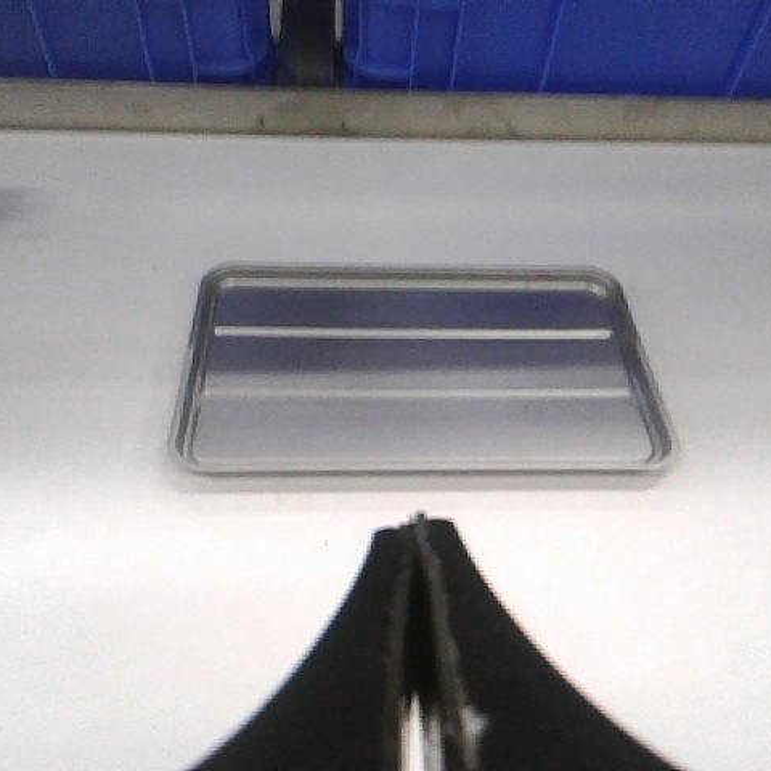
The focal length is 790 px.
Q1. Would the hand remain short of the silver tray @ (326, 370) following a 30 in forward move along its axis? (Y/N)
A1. N

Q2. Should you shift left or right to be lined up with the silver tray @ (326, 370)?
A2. Left

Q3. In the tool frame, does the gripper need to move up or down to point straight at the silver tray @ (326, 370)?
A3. Down

